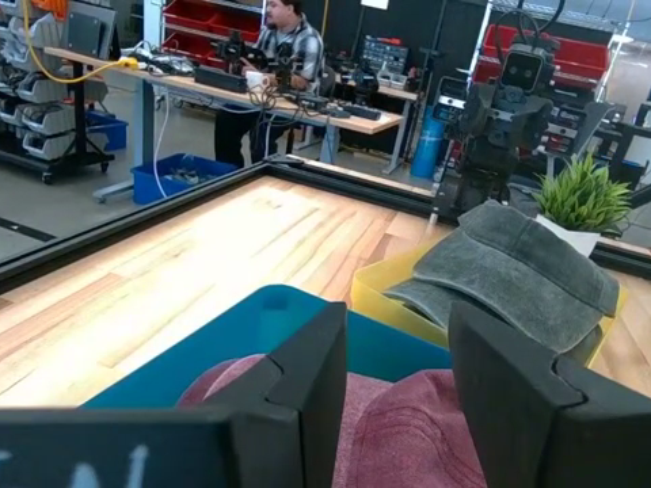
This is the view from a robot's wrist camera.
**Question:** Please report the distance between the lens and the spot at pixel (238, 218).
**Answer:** I'd say 63.0 centimetres.

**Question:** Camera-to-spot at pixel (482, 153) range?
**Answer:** Close to 66.3 centimetres.

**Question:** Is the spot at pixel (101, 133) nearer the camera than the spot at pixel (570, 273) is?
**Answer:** no

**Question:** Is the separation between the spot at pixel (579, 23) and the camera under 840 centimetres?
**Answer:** yes

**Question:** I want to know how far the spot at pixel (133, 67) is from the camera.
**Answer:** It's roughly 268.2 centimetres from the lens.

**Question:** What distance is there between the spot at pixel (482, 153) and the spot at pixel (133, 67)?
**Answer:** Estimated: 260.1 centimetres.

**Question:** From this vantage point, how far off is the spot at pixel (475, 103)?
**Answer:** 54.6 centimetres from the camera.

